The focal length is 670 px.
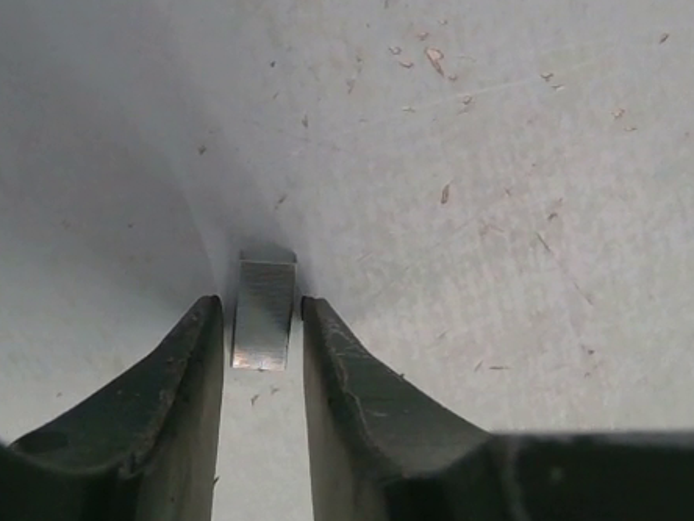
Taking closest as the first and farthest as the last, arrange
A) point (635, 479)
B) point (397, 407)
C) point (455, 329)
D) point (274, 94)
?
point (635, 479) → point (397, 407) → point (274, 94) → point (455, 329)

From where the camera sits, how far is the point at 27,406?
0.501 ft

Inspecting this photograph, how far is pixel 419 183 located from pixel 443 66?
0.025 meters

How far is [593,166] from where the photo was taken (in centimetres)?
15.2

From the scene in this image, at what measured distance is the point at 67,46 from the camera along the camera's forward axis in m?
0.124

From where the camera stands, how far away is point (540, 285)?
0.531 ft

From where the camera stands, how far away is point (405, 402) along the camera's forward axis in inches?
3.53

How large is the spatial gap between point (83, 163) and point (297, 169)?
0.147 ft

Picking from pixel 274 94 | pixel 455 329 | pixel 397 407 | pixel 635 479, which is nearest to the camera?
pixel 635 479

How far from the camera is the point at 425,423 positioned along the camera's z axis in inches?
3.25

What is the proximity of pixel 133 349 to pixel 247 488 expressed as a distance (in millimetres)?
49

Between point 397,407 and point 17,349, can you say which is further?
point 17,349

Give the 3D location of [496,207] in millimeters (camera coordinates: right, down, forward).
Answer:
(32, -12, 152)

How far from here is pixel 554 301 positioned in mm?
164

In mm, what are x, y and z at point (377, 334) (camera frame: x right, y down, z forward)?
(7, 17, 160)

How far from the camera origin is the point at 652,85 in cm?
14.7

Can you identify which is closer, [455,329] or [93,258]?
[93,258]

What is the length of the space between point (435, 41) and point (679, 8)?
1.97 inches

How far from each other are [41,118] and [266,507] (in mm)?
111

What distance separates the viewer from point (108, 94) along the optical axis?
12.9cm

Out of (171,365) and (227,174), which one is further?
(227,174)

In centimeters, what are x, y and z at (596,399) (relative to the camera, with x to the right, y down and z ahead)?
(6.1, 3.4, 17.7)
